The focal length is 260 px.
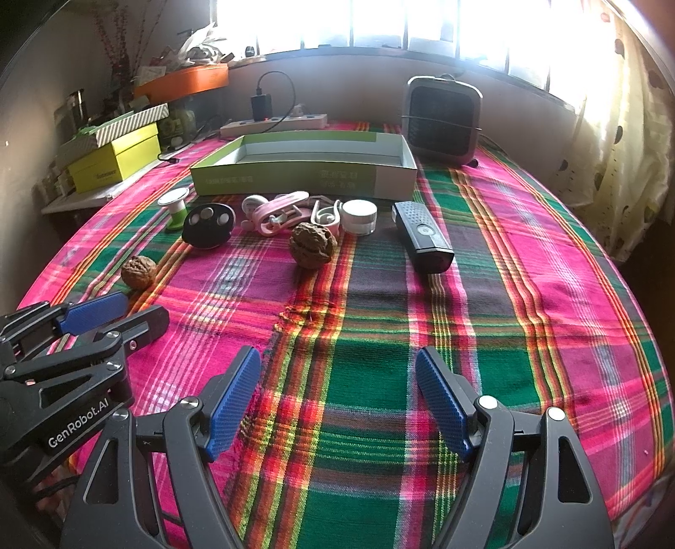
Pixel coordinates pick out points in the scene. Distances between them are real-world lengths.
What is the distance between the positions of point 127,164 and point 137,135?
2.79 inches

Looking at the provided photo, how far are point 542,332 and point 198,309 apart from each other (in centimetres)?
22.0

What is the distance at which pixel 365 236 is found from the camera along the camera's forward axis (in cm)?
19.8

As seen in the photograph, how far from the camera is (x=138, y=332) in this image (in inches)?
4.15

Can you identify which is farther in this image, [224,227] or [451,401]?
[224,227]

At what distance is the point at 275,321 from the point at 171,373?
67 millimetres

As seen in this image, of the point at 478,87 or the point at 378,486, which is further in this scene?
the point at 478,87

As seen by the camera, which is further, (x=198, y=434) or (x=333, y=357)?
(x=333, y=357)

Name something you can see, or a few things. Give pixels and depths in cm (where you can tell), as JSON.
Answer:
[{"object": "black oval case", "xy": [209, 224], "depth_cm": 18.4}, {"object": "green spool", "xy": [176, 209], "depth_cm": 20.6}, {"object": "white round jar", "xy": [358, 216], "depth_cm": 18.6}, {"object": "small grey heater", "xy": [442, 122], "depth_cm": 29.3}, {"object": "curtain", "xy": [624, 147]}, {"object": "charger", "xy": [261, 107], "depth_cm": 48.6}]

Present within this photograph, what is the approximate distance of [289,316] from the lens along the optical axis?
0.468 ft

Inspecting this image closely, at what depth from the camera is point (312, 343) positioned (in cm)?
12.9

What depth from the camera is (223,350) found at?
126 millimetres

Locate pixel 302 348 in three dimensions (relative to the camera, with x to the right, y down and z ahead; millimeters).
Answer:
(-17, 33, 128)

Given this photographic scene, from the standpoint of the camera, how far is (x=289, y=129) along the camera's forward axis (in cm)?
50.1

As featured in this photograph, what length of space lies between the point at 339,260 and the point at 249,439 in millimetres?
125

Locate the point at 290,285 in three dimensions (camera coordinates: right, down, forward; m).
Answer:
(-0.028, 0.001, 0.160)

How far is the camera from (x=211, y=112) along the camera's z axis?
0.573 meters

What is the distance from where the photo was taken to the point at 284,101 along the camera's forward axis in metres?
0.589
